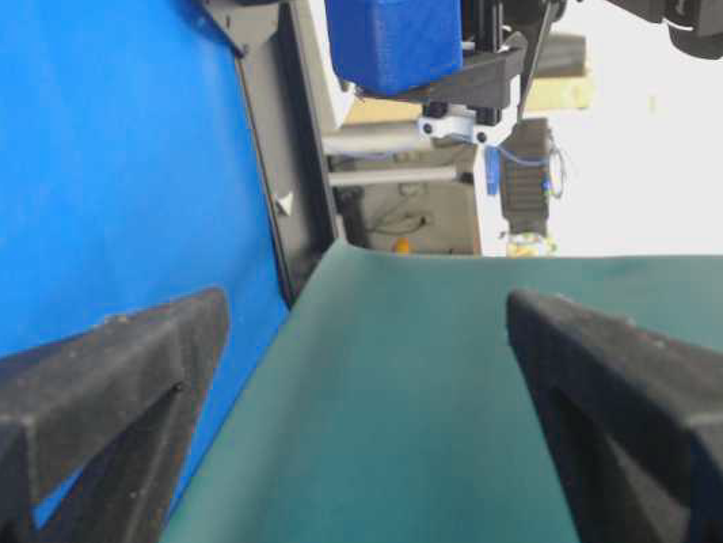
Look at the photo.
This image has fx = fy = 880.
Tell me if point (700, 481) is farther away than point (611, 178).
Answer: No
What's the depth to point (99, 135), in centimeters?
Answer: Somewhere near 57 cm.
Please tell me whether point (41, 475) or point (497, 364) is farther from the camera.
Answer: Looks like point (497, 364).
How far is point (80, 492) from where the picture was taken, in centimeters?
Answer: Maybe 12 cm.
